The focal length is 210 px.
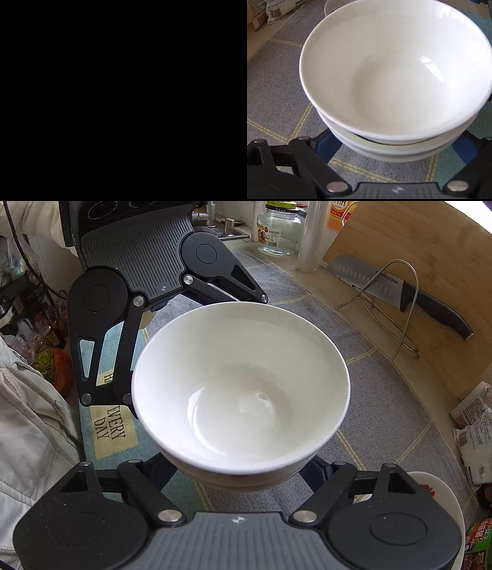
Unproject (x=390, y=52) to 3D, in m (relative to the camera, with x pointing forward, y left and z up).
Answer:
(0.151, -0.016, 0.036)

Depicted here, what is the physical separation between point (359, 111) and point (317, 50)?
0.047 m

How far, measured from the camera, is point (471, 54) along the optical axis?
0.368ft

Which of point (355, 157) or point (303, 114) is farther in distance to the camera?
point (303, 114)

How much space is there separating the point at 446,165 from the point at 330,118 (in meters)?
0.152

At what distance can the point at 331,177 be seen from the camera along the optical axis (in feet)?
0.232

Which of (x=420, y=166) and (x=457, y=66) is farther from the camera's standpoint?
(x=420, y=166)

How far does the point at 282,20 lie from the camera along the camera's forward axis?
0.373 meters

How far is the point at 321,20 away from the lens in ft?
1.154

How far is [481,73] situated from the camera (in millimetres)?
101

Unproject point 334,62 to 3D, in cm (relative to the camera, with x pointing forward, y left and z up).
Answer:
(13.0, 2.3, 2.4)

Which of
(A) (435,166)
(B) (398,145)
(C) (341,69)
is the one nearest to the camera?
(B) (398,145)

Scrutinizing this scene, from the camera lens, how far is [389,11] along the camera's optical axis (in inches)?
5.40

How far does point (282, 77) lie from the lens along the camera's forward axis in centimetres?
28.1

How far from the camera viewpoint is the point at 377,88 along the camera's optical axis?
0.466 ft

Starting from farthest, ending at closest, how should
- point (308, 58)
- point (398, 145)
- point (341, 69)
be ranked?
point (341, 69), point (308, 58), point (398, 145)

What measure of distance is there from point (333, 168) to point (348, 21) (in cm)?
14.4

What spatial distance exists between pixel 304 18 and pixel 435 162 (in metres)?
0.336

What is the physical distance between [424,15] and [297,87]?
197 millimetres

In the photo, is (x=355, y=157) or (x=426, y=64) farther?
(x=355, y=157)

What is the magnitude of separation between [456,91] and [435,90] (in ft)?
0.055

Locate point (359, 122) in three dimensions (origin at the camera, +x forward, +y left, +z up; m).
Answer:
(0.123, 0.006, -0.014)

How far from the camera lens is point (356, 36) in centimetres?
14.0
